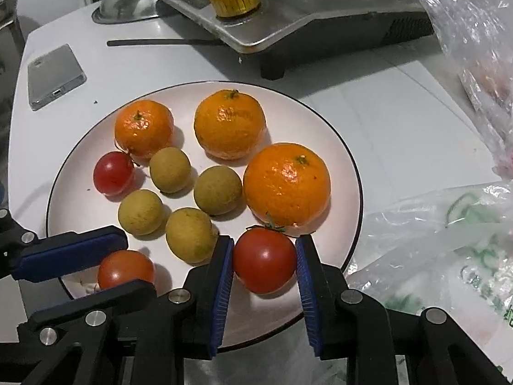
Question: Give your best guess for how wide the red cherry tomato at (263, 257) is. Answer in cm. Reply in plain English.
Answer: Somewhere near 2.7 centimeters.

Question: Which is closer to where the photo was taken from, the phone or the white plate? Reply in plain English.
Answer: It's the white plate.

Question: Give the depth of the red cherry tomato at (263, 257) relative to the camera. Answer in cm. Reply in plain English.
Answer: I'd estimate 11.0 centimeters.

